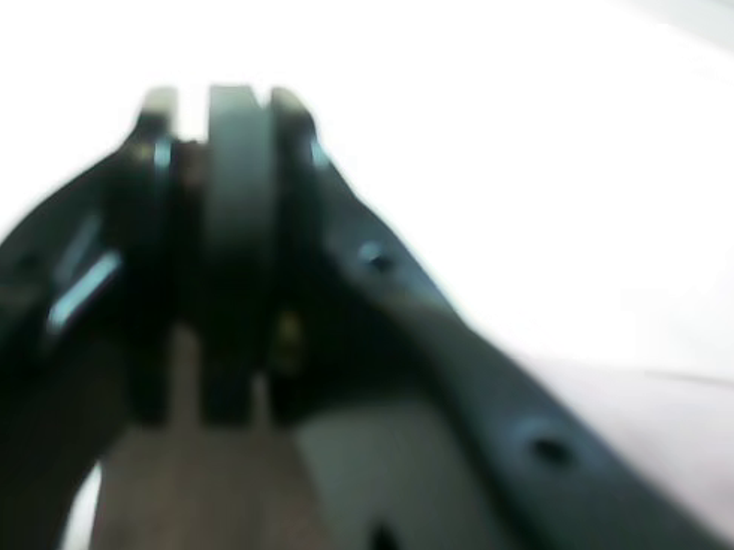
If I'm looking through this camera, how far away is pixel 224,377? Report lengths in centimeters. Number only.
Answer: 10.1
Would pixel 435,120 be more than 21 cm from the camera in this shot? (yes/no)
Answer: yes
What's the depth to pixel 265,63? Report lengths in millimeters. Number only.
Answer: 473
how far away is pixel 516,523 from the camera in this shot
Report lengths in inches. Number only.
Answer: 2.4
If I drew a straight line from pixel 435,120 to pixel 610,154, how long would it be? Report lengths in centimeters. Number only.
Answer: 12.1
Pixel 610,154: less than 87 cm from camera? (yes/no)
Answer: yes
